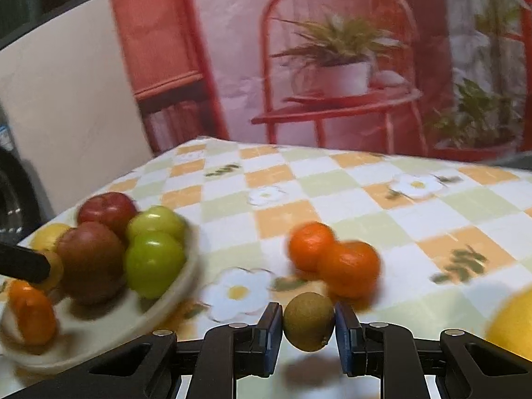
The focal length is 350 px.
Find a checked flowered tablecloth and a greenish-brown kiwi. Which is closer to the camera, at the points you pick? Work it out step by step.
Checked flowered tablecloth: at (464, 206), depth ≈ 28.6 cm
Greenish-brown kiwi: at (309, 317), depth ≈ 13.7 cm
Depths: 13.7 < 28.6
Closer: greenish-brown kiwi
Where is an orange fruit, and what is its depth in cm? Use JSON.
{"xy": [34, 317], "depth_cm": 19.1}
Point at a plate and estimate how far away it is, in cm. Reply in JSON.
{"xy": [176, 289], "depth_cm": 21.0}
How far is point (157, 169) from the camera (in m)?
0.513
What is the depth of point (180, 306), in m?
0.232
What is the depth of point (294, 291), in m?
0.231
